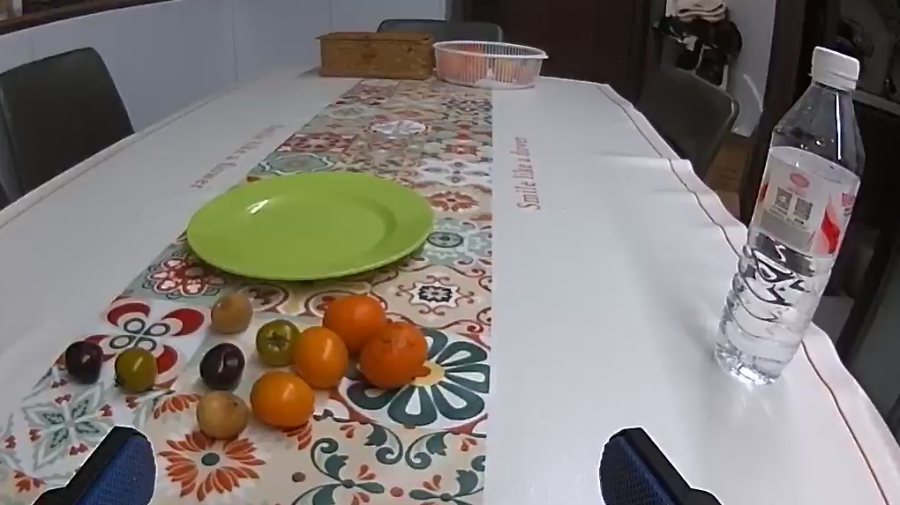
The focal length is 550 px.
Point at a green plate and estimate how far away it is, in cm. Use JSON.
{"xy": [323, 224], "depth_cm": 50.5}
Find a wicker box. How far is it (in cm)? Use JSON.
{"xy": [348, 53], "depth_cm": 118.9}
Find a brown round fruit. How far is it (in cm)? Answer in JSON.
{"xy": [220, 411], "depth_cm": 27.1}
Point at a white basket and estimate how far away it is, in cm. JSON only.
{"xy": [460, 61], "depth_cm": 113.0}
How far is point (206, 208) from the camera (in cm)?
50.3
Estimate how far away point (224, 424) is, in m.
0.27
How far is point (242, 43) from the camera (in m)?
2.16
